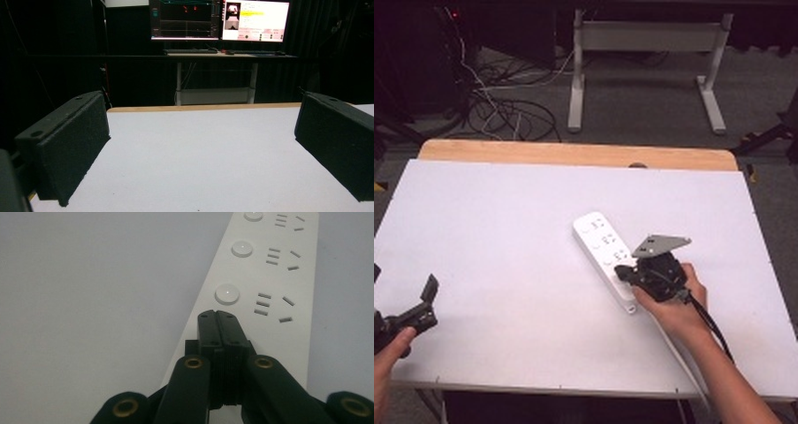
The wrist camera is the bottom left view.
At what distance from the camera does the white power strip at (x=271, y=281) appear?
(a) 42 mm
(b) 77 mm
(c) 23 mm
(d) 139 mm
d

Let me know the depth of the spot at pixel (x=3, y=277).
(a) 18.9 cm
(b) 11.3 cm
a

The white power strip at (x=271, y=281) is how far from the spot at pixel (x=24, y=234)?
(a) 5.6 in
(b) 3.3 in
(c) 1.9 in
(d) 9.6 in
d

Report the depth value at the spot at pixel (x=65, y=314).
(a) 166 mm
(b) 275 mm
a

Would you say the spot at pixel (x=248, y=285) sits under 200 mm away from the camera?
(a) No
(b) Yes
b

